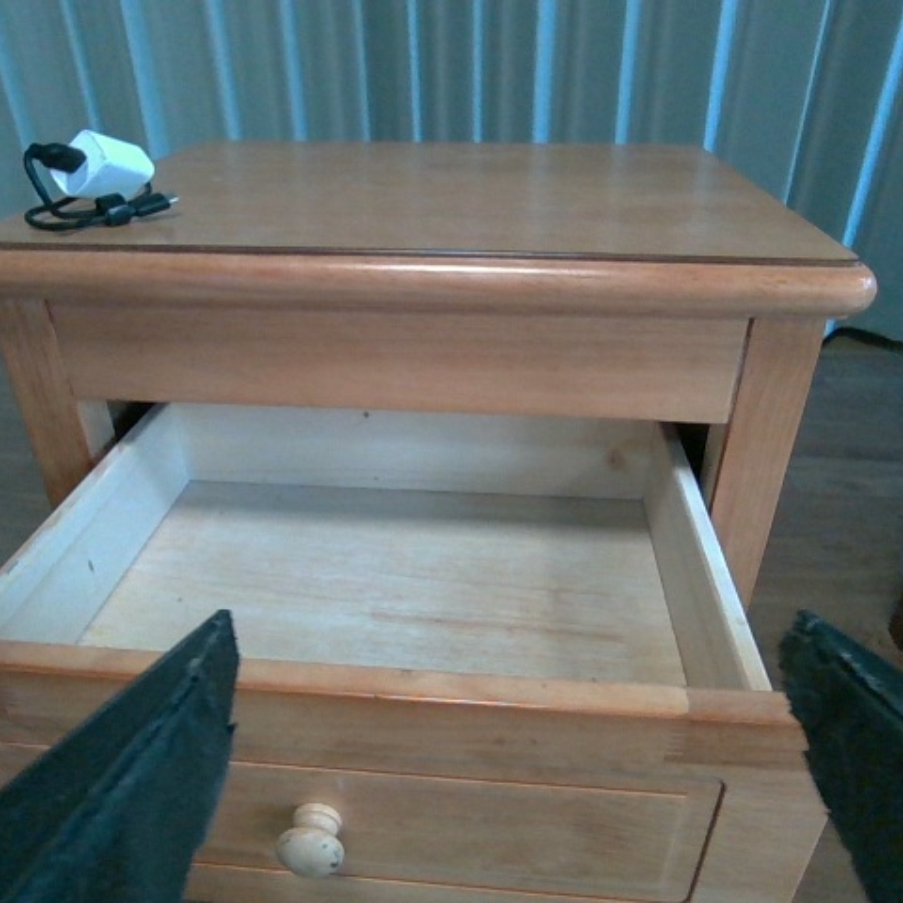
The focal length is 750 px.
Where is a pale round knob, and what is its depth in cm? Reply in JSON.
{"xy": [309, 841], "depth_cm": 27.3}
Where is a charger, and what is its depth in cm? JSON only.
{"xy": [91, 172], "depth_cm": 41.1}
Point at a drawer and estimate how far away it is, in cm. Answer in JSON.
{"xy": [397, 695], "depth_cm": 25.3}
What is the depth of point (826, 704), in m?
0.091
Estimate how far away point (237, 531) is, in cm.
50.4
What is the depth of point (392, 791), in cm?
27.7
